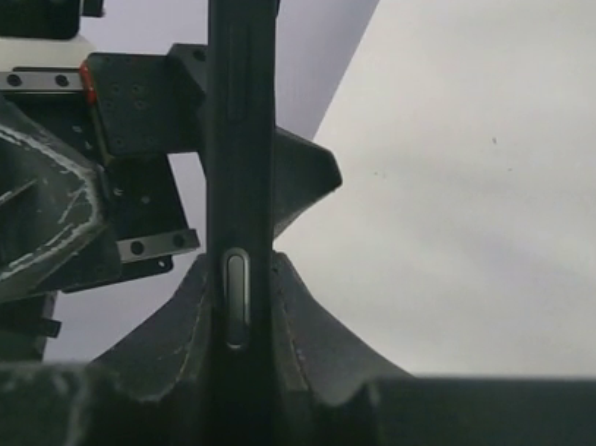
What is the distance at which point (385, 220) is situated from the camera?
0.55 meters

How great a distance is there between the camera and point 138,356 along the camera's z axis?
8.1 cm

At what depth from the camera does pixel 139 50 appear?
0.68 m

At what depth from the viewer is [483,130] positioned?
489mm

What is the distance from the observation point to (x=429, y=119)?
555 mm

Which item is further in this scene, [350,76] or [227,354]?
[350,76]

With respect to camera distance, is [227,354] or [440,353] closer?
[227,354]

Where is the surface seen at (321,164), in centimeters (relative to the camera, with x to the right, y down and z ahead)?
(0.8, -2.0, 19.4)

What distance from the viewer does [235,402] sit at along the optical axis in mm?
102

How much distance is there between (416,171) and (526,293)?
174 millimetres

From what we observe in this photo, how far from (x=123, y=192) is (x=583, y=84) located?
1.137 ft

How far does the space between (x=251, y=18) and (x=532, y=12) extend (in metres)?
0.47

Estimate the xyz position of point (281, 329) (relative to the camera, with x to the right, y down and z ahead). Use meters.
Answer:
(-0.003, 0.017, 0.095)

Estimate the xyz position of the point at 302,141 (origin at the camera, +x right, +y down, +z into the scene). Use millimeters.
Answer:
(1, -29, 198)

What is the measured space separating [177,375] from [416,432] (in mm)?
47

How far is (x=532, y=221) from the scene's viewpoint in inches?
16.43

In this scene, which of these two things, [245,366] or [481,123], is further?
[481,123]

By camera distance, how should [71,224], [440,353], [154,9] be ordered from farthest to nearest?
[154,9], [440,353], [71,224]

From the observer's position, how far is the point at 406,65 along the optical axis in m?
0.62

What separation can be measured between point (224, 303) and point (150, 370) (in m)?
0.03

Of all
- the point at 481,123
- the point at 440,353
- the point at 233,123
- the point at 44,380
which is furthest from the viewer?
the point at 481,123

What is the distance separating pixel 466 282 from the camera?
446 millimetres

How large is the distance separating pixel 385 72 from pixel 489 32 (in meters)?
0.14
